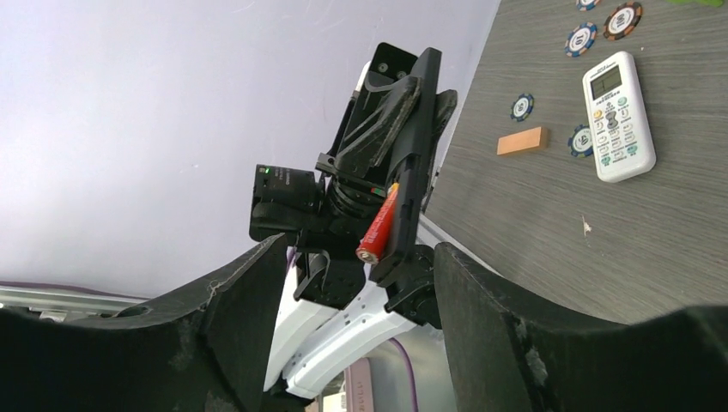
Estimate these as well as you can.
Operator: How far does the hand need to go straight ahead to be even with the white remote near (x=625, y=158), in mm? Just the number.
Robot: 172
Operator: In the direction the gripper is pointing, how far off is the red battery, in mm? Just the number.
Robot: 8
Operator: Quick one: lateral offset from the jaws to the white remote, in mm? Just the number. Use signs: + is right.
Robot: 244
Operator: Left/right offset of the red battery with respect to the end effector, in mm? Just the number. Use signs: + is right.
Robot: 6
